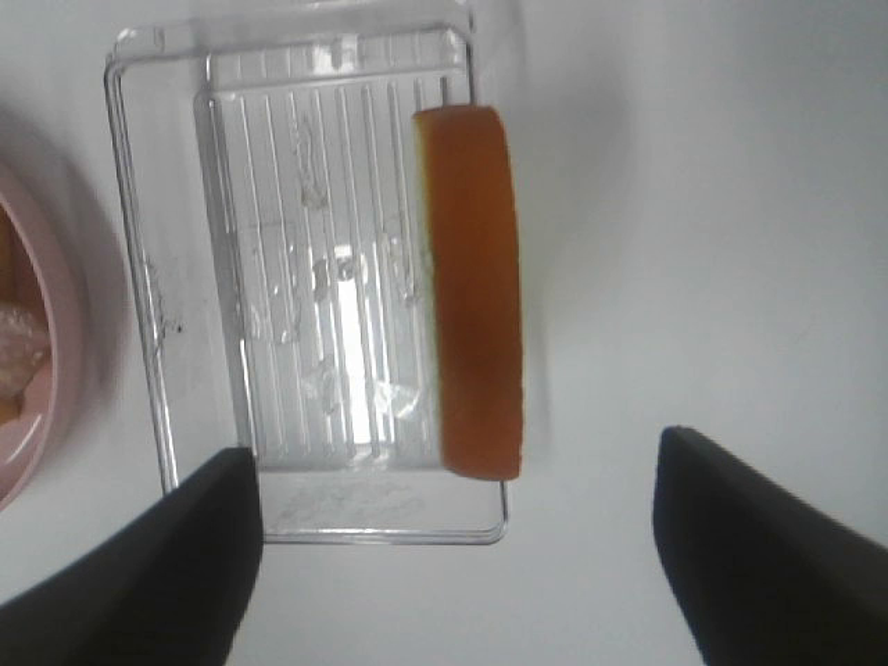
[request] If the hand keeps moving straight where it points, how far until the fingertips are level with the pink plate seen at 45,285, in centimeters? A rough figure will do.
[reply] 17 centimeters from the fingertips.
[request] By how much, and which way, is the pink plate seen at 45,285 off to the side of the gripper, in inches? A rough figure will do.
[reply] For the pink plate seen at 45,285: 6 inches to the left.
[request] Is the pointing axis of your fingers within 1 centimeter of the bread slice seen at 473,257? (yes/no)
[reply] No
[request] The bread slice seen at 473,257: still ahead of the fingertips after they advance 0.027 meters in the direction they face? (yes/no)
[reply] Yes
